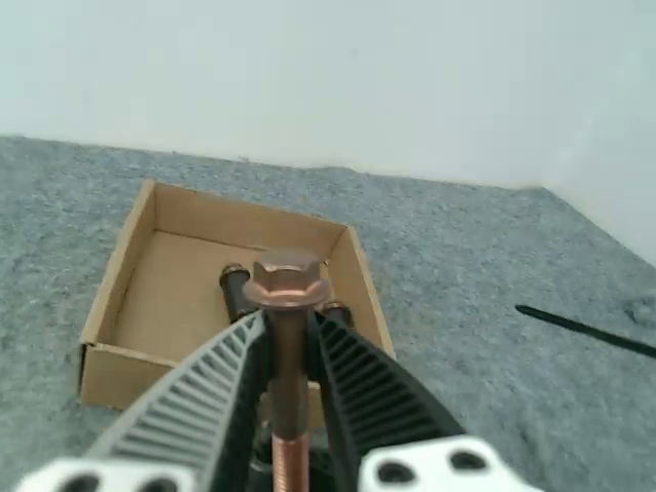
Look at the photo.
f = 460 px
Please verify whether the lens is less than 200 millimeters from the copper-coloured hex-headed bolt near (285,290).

yes

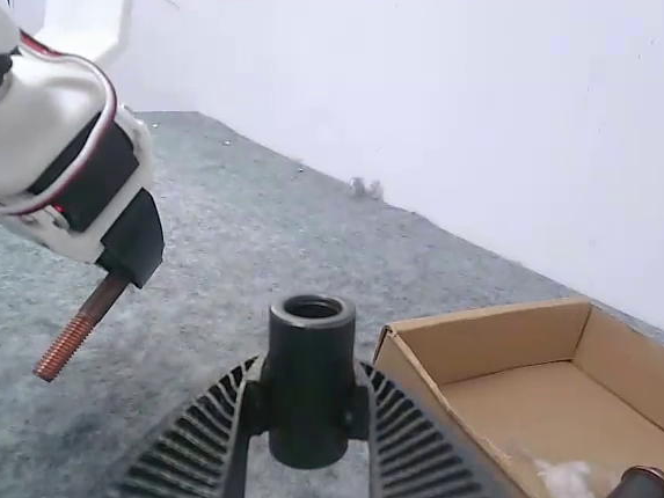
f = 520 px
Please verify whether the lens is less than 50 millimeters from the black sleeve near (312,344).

no

